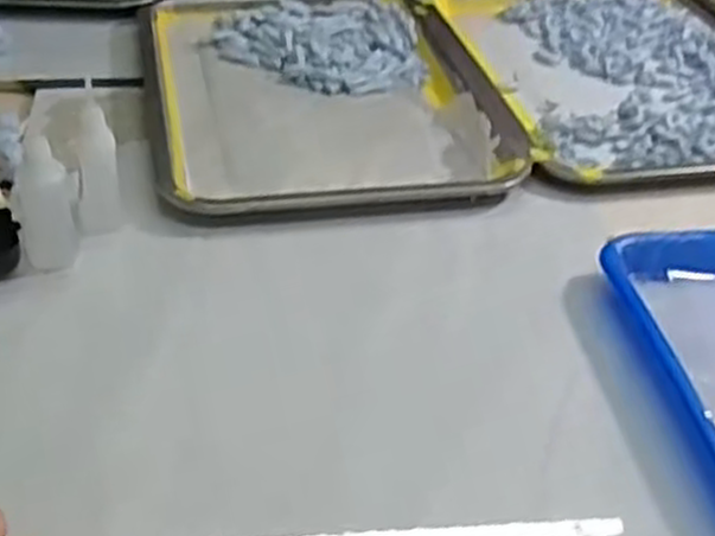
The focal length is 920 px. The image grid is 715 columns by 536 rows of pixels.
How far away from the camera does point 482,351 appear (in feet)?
1.727

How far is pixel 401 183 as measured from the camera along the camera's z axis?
0.657 meters

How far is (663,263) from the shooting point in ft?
1.912

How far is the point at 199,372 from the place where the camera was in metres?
0.499

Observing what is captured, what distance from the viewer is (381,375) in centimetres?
50.5

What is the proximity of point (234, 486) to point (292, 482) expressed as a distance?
29 mm

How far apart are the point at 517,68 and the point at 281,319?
38.7 cm

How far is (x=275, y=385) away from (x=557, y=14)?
54.7 centimetres

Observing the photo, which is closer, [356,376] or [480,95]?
[356,376]

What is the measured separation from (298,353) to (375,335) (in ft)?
0.154

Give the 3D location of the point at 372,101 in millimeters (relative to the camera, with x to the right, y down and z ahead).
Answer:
(12, -134, 754)

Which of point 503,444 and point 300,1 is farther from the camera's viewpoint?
point 300,1

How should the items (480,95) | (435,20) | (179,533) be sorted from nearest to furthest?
(179,533), (480,95), (435,20)

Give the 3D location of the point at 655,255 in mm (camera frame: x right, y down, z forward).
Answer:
(183, -7, 580)

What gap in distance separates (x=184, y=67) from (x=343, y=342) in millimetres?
363

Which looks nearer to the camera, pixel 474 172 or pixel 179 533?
pixel 179 533

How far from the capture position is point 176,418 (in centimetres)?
46.8

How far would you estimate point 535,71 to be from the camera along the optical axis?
80.8cm

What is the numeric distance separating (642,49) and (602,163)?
20.6cm

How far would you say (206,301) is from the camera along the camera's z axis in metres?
0.547

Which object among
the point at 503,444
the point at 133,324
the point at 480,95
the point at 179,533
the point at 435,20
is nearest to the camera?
the point at 179,533

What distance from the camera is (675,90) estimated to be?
79.0cm

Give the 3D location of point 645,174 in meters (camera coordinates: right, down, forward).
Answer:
(0.205, -0.065, 0.675)
